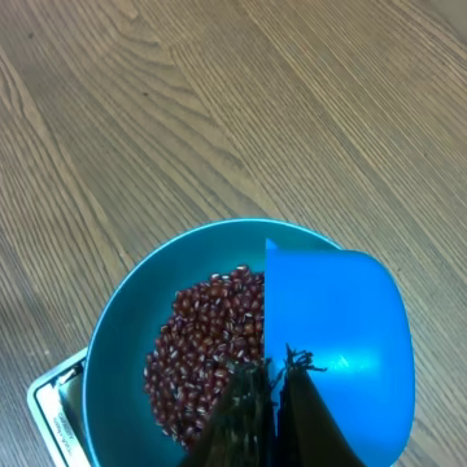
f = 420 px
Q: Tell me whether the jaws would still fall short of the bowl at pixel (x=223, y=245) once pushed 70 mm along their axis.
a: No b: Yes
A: b
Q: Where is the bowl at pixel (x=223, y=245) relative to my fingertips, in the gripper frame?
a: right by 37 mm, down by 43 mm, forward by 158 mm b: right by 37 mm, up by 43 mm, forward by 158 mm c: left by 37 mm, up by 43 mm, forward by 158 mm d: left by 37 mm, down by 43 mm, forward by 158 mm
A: d
